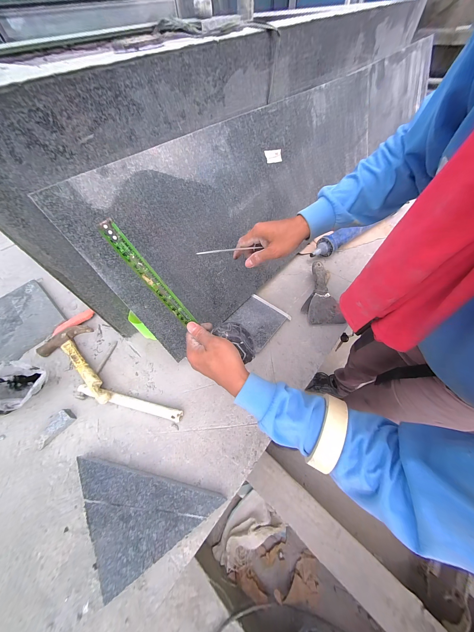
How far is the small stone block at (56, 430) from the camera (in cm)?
43.1
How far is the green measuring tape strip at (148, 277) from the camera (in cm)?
29.3
